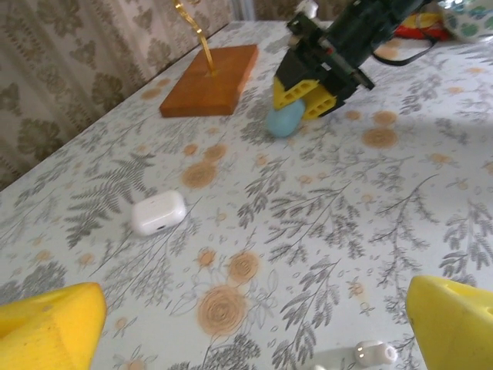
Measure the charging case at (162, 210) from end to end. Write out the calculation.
Real size ≈ 5.8 cm
Opposite edges: (131, 223), (184, 202)
Size in pixels = √((184 - 131)² + (223 - 202)²) = 57 px
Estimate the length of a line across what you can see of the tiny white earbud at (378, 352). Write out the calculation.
Real size ≈ 2.6 cm
Opposite edges: (355, 355), (395, 350)
Size in pixels = √((395 - 355)² + (355 - 350)²) = 40 px
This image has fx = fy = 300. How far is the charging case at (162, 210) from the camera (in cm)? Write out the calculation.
Depth = focal length · real size / size in pixels = 300 · 5.8 / 57 = 30.5 cm
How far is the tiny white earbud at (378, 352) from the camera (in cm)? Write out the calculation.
Depth = focal length · real size / size in pixels = 300 · 2.6 / 40 = 19.5 cm
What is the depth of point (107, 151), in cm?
44.9
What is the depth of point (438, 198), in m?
0.28
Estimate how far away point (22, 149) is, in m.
0.46
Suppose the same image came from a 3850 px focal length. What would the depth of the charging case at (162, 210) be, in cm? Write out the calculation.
Depth = focal length · real size / size in pixels = 3850 · 5.8 / 57 = 391.8 cm
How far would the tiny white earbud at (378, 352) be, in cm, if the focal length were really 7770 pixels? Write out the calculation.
Depth = focal length · real size / size in pixels = 7770 · 2.6 / 40 = 505.1 cm
